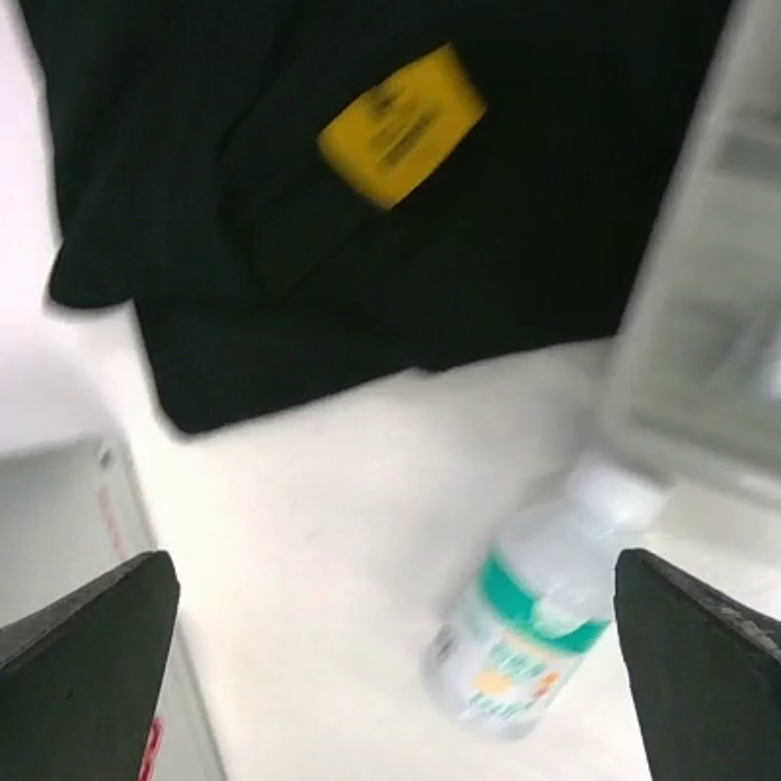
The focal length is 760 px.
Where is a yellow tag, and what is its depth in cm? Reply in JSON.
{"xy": [392, 127], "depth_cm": 22.3}
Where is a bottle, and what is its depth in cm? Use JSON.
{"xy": [519, 643], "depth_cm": 23.5}
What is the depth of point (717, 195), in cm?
21.5
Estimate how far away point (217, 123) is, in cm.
25.2
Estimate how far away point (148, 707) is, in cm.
13.1
